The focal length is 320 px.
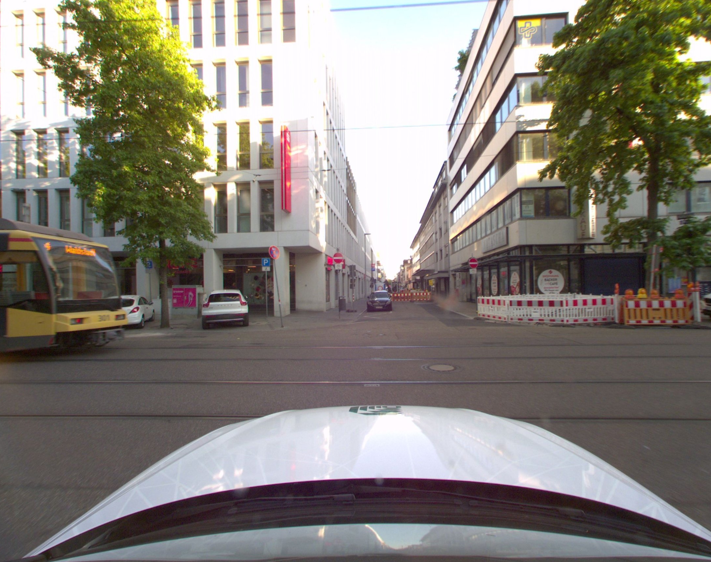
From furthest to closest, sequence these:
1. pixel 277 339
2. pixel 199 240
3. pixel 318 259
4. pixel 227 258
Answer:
pixel 318 259, pixel 227 258, pixel 199 240, pixel 277 339

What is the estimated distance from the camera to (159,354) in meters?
8.11

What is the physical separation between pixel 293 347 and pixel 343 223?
23.2 meters

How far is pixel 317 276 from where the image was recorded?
2102cm

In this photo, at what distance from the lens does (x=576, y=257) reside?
17.0 metres

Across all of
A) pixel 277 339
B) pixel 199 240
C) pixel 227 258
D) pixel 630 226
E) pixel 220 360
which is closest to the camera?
pixel 220 360

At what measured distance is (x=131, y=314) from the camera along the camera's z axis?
903cm

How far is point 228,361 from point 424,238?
5935 cm

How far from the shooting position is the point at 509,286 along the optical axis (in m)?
19.1

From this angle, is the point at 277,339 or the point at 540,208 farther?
the point at 540,208

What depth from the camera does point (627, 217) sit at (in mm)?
15881

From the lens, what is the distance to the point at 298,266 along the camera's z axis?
69.5 ft

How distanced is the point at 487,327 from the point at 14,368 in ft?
43.1

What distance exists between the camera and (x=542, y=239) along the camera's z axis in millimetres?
16468

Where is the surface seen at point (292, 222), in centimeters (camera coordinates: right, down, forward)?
(-342, -317, 1769)

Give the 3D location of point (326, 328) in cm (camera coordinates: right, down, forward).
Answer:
(-117, 192, 1301)

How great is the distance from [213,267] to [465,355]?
1541cm

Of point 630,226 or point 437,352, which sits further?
point 630,226

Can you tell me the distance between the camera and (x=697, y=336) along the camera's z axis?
8.43 m

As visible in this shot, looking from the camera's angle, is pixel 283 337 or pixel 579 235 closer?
pixel 283 337

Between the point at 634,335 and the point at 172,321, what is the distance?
19.6m

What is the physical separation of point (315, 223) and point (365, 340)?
39.1ft

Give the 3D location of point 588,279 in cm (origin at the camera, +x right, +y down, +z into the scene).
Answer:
(1268, -8, 1665)
